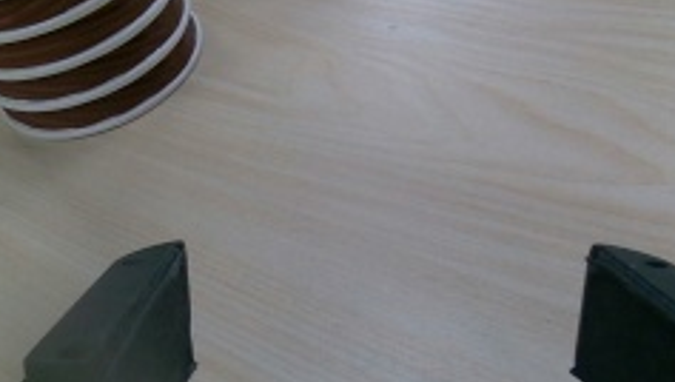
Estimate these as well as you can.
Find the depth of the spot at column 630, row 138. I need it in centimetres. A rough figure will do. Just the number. 19
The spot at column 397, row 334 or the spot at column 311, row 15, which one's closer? spot at column 397, row 334
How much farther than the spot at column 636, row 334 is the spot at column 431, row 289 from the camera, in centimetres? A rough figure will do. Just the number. 8
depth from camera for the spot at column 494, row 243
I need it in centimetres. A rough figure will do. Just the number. 17
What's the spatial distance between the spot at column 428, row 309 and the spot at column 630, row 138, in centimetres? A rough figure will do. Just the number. 8
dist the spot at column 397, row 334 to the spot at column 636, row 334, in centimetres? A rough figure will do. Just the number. 8
